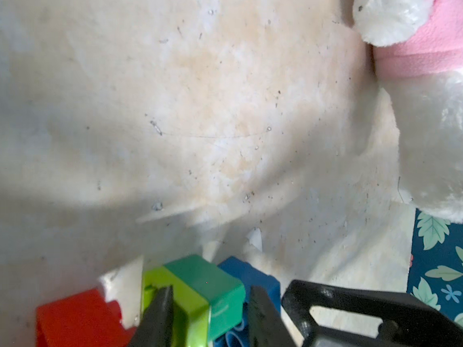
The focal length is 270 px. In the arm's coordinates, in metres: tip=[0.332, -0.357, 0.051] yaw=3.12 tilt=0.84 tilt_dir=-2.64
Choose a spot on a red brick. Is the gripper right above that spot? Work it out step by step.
Red brick: pixel (75, 330)
Where the gripper would land: (213, 298)
Error right in the image ≈ -0.040 m
Error up in the image ≈ 0.000 m
Image right, in the arm's axes = (cos(yaw), sin(yaw)) = (cos(3.12), sin(3.12)) = (-1.000, 0.022)
Image up, in the arm's axes = (-sin(yaw), cos(yaw)) = (-0.022, -1.000)
Move = error right × image right + error up × image up = -0.040 × (-1.000, 0.022) + 0.000 × (-0.022, -1.000) = (0.040, -0.001) m
New position = tip + move = (0.332, -0.357) + (0.040, -0.001) = (0.372, -0.358) m
Length of the move = √(0.040² + (-0.001)²) = 0.040 m
Lined up (within 0.02 m)? 0.040 ≥ 0.02, so no
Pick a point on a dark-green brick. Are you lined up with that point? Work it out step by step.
Dark-green brick: pixel (209, 282)
Where the gripper would land: (213, 298)
Error right in the image ≈ 0.006 m
Error up in the image ≈ 0.000 m
Image right, in the arm's axes = (cos(yaw), sin(yaw)) = (cos(3.12), sin(3.12)) = (-1.000, 0.022)
Image up, in the arm's axes = (-sin(yaw), cos(yaw)) = (-0.022, -1.000)
Move = error right × image right + error up × image up = 0.006 × (-1.000, 0.022) + 0.000 × (-0.022, -1.000) = (-0.006, 0.000) m
New position = tip + move = (0.332, -0.357) + (-0.006, 0.000) = (0.326, -0.357) m
Length of the move = √((-0.006)² + 0.000²) = 0.006 m
Lined up (within 0.02 m)? 0.006 < 0.02, so yes
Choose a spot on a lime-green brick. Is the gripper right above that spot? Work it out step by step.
Lime-green brick: pixel (196, 316)
Where the gripper would land: (213, 298)
Error right in the image ≈ -0.008 m
Error up in the image ≈ -0.002 m
Image right, in the arm's axes = (cos(yaw), sin(yaw)) = (cos(3.12), sin(3.12)) = (-1.000, 0.022)
Image up, in the arm's axes = (-sin(yaw), cos(yaw)) = (-0.022, -1.000)
Move = error right × image right + error up × image up = -0.008 × (-1.000, 0.022) + (-0.002) × (-0.022, -1.000) = (0.008, 0.002) m
New position = tip + move = (0.332, -0.357) + (0.008, 0.002) = (0.340, -0.355) m
Length of the move = √(0.008² + 0.002²) = 0.008 m
Lined up (within 0.02 m)? 0.008 < 0.02, so yes
